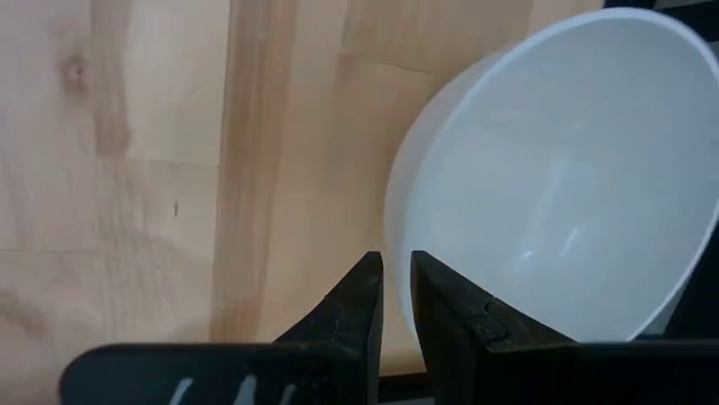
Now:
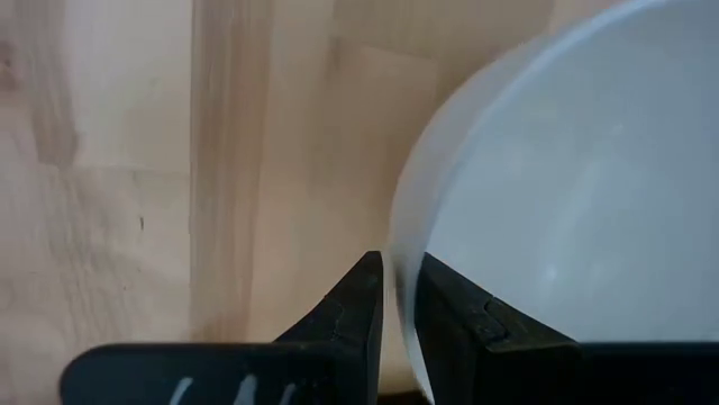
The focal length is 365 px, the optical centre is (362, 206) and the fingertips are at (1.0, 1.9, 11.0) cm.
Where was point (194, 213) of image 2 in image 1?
[221, 201]
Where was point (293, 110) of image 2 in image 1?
[308, 116]
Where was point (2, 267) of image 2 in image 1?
[58, 243]
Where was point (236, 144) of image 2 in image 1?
[259, 143]
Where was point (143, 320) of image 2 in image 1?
[171, 298]
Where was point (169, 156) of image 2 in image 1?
[202, 151]
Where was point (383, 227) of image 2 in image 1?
[380, 222]
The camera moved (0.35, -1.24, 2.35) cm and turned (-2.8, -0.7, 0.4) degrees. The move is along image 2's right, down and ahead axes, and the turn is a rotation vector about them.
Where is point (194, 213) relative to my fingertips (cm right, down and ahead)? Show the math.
Same point in image 1: (221, 201)
Lens distortion: small
Without the rotation = (221, 201) rotated by (2.8, 0.7, -0.4) degrees = (226, 184)
Parallax in x = 226 - 194 = 32 px
Pixels from centre = 226 - 362 = -136 px
Depth = (focal length · move right - pixels from centre · move ahead) / parallax = (365 · 0.35 - (-136) · 2.35) / 32 = (127.75 - (-319.6)) / 32 = 447.35 / 32 = 14.0 cm
Right of the camera = (x - centre x) · depth / focal length = (194 - 362) · 14.0 / 365 = -6.4 cm
Down from the camera = (y - centre y) · depth / focal length = (213 - 206) · 14.0 / 365 = 0.3 cm
From the fingertips = (right, down, depth) - fingertips = (-6.4, 0.3, 14.0) - (1.0, 1.9, 11.0) = (-7.4, -1.6, 3.0) cm
If I closed now, would that point be between the fingertips? no
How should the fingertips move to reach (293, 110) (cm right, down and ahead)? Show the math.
Same point in image 1: (308, 116)
Lens distortion: small
Without the rotation = (308, 116) rotated by (2.8, 0.7, -0.4) degrees = (311, 97)
Parallax in x = 311 - 293 = 18 px
Pixels from centre = 311 - 362 = -51 px
Depth = (focal length · move right - pixels from centre · move ahead) / parallax = (365 · 0.35 - (-51) · 2.35) / 18 = (127.75 - (-119.85)) / 18 = 247.6 / 18 = 13.8 cm
Right of the camera = (x - centre x) · depth / focal length = (293 - 362) · 13.8 / 365 = -2.6 cm
Down from the camera = (y - centre y) · depth / focal length = (110 - 206) · 13.8 / 365 = -3.6 cm
From the fingertips = (right, down, depth) - fingertips = (-2.6, -3.6, 13.8) - (1.0, 1.9, 11.0) = (-3.6, -5.5, 2.8) cm
If I closed now, would that point be between the fingertips? no
